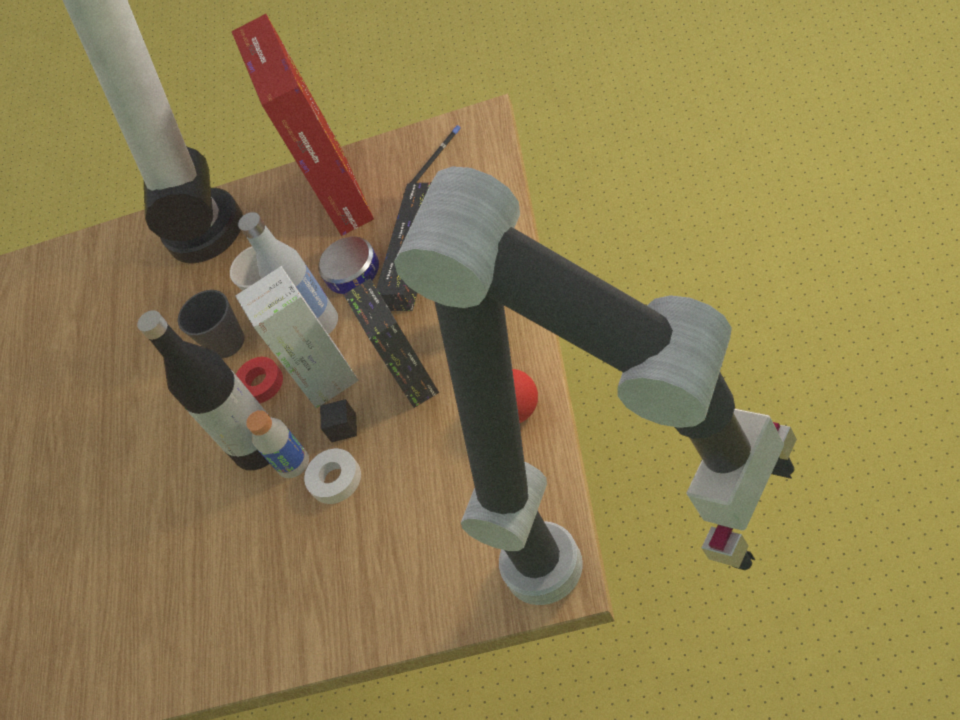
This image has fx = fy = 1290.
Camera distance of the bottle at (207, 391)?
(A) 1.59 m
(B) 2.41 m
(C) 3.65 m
A
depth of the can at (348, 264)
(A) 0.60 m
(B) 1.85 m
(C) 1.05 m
B
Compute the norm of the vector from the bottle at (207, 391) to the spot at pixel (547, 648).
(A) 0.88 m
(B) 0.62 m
A
